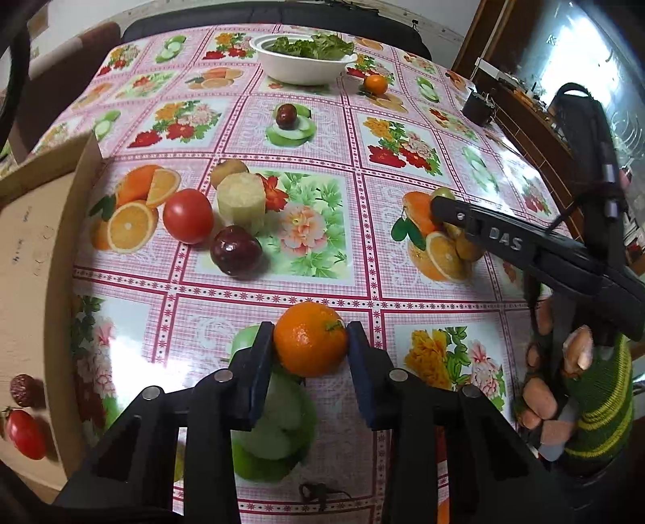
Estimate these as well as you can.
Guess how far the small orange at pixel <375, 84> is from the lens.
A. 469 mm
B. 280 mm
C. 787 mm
B. 280 mm
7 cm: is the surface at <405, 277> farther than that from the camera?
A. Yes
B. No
A. Yes
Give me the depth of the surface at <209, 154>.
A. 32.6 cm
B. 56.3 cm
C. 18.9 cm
C. 18.9 cm
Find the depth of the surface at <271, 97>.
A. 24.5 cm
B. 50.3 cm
A. 24.5 cm
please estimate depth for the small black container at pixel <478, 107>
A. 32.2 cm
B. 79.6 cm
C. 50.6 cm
A. 32.2 cm
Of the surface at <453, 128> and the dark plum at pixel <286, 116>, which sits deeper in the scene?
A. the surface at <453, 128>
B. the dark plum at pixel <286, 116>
A. the surface at <453, 128>
